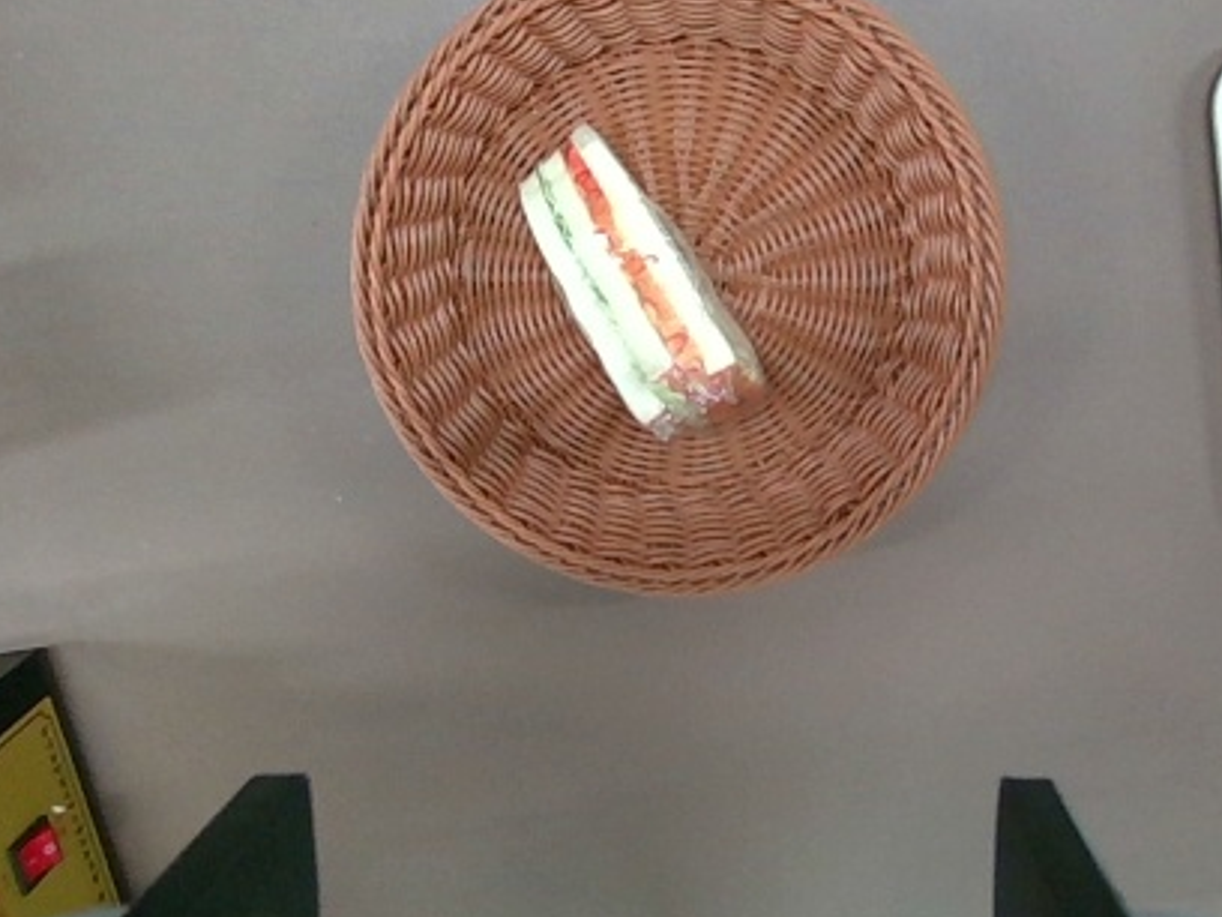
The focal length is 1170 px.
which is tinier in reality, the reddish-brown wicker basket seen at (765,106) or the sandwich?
sandwich
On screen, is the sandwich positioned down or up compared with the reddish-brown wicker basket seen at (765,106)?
down
